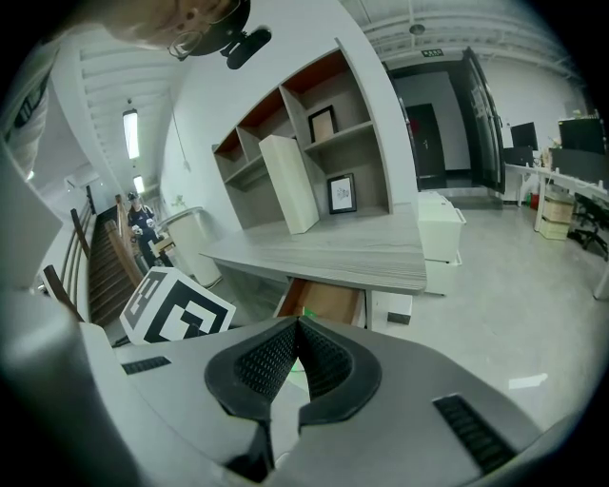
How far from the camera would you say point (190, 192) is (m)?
1.474 meters
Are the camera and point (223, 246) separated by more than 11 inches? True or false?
True
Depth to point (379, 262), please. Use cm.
21.7 centimeters
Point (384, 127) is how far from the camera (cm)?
36.9 centimeters
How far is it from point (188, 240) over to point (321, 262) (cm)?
138.5 centimeters
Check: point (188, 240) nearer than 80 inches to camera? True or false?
True
